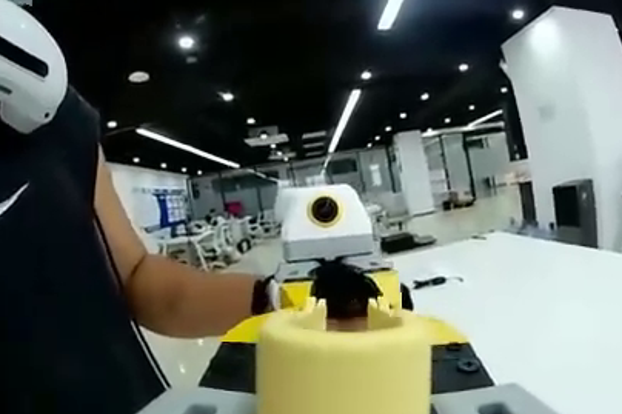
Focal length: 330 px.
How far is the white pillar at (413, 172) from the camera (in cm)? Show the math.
Physical size ~ 126.3 cm
Endpoints: (406, 133), (421, 215)
Apparent size = sqrt((421 - 406)**2 + (215 - 133)**2) = 83 px
Depth = focal length * physical size / apparent size = 330 * 126.3 / 83 = 502.2 cm
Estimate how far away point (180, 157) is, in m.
4.822
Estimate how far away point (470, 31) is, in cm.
314.7
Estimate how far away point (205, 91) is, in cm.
370.8
